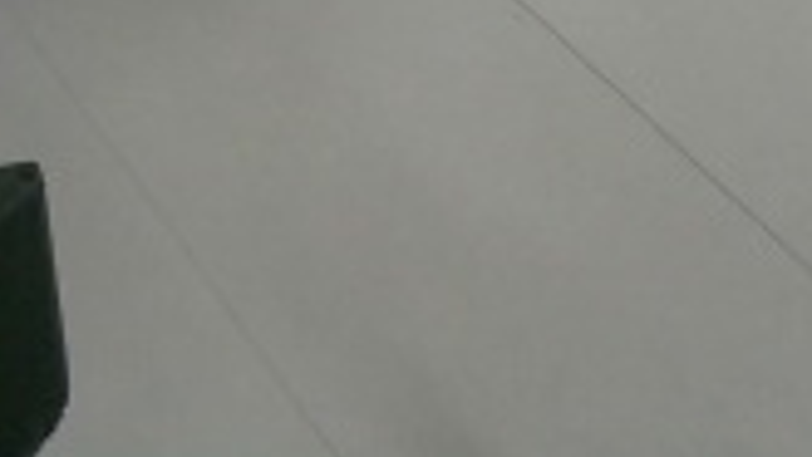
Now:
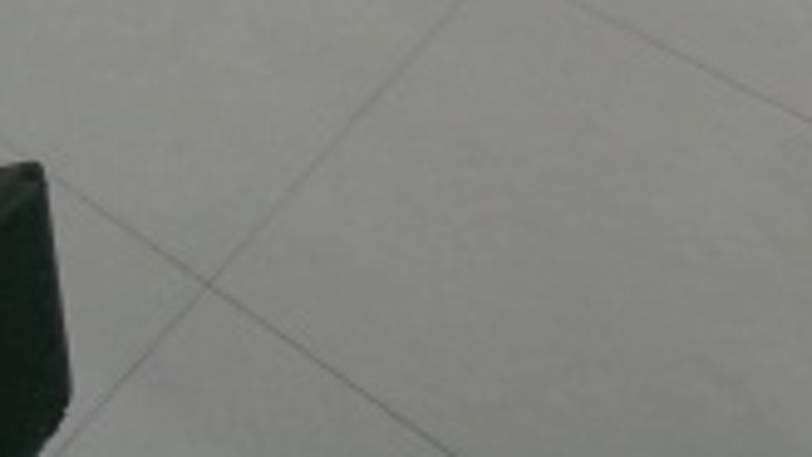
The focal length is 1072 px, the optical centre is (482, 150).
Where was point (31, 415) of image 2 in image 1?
on the gripper
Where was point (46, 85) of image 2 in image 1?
[401, 405]
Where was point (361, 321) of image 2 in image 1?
out of view
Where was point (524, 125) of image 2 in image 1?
out of view
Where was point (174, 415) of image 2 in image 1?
out of view
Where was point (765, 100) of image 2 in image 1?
out of view
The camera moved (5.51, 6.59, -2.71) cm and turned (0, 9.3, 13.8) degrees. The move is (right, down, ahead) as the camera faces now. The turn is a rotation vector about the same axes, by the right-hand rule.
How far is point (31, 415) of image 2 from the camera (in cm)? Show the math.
In image 1: it moves with the camera, so can't triangulate
Depth by eye ~ 8.5 cm
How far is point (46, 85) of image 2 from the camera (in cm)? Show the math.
In image 1: (401, 405)
Lens distortion: small
Without the rotation = (401, 405) rotated by (0, -9.3, -13.8) degrees = (289, 444)
Disparity in y = 444 - 85 = 359 px
Pixels from centre = 444 - 150 = 294 px
Depth = (focal length * move down - pixels from centre * move ahead) / disparity = (1072 * 6.59 - 294 * (-2.71)) / 359 = (7064.48 - (-796.74)) / 359 = 7861.22 / 359 = 21.9 cm
